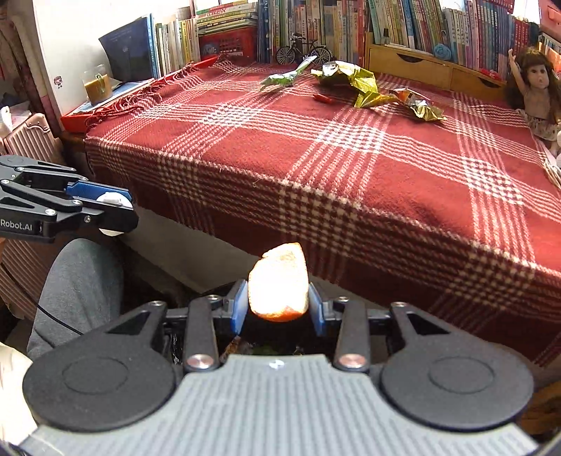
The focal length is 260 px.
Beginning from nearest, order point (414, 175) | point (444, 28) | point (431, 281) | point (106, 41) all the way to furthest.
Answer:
point (431, 281)
point (414, 175)
point (444, 28)
point (106, 41)

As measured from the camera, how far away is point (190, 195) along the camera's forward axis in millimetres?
368

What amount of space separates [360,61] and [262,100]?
0.414m

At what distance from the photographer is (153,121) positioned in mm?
441

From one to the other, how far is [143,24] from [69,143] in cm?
40.7

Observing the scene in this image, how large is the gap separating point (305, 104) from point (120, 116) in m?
0.401

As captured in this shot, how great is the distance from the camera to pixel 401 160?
0.928 ft

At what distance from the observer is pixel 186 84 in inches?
22.97

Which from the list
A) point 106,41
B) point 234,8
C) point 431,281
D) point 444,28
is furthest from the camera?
point 234,8

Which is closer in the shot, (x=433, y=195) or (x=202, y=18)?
(x=433, y=195)

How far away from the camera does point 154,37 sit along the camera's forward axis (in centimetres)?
56.4

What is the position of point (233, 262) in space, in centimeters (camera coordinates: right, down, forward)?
(-9.6, 8.7, 56.4)

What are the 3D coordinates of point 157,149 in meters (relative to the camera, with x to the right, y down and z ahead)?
(-0.180, -0.112, 0.356)

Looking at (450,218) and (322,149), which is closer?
(450,218)

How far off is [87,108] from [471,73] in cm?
104.4

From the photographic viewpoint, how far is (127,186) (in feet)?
1.504

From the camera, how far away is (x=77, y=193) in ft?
0.563

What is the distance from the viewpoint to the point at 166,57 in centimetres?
65.1

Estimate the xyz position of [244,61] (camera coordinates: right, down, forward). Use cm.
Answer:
(-10.6, -52.8, 73.5)

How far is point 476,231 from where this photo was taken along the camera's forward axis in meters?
0.199

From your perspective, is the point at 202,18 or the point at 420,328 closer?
the point at 420,328

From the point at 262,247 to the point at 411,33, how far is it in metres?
0.743

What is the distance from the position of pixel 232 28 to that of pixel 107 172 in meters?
0.621
